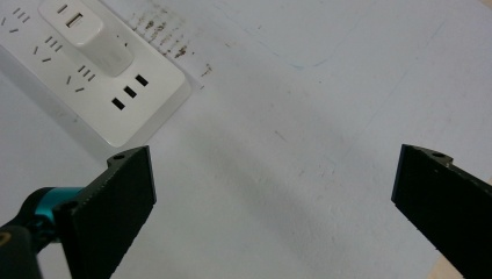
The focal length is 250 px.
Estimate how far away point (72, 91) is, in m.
0.21
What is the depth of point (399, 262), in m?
0.22
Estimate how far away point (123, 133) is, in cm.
20.7
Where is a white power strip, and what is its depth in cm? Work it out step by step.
Location: (118, 84)
Opposite edges: (54, 93), (120, 20)
Size in pixels = sqrt((120 - 54)^2 + (93 - 20)^2) = 98 px
Actual size ≈ 8.5 cm
Distance = focal length * actual size / size in pixels = 250 * 8.5 / 98 = 21.7 cm
